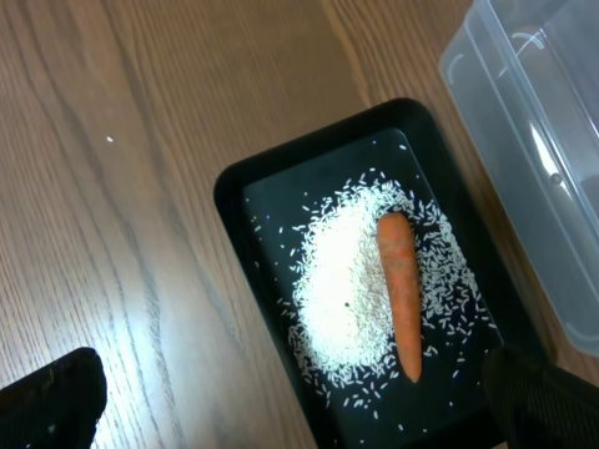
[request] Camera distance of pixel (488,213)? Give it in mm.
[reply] Approximately 361mm
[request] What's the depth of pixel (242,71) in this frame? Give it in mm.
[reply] Approximately 366mm
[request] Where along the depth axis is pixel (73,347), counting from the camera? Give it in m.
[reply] Approximately 0.326m
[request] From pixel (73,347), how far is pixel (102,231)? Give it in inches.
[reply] Approximately 3.8in
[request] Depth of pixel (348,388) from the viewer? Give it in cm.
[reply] Approximately 33.3cm
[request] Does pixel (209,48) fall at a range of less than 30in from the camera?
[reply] Yes
